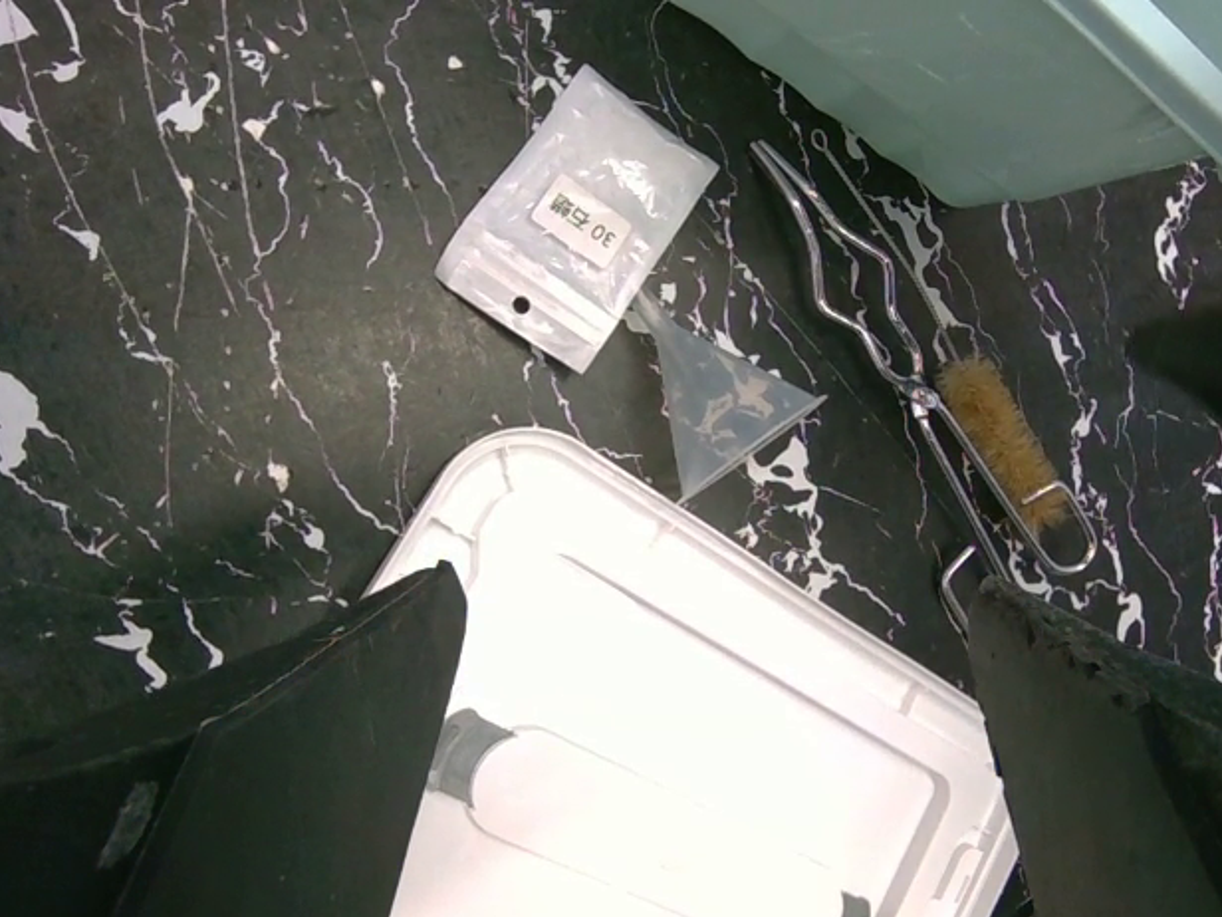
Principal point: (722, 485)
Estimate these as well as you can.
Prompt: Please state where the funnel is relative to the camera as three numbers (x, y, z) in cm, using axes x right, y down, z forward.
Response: (0.5, -3.0, 32.9)

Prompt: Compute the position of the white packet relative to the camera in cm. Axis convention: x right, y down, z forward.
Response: (-5.1, -8.7, 28.9)

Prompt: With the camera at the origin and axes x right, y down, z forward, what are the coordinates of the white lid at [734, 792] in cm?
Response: (0.5, 11.9, 33.1)

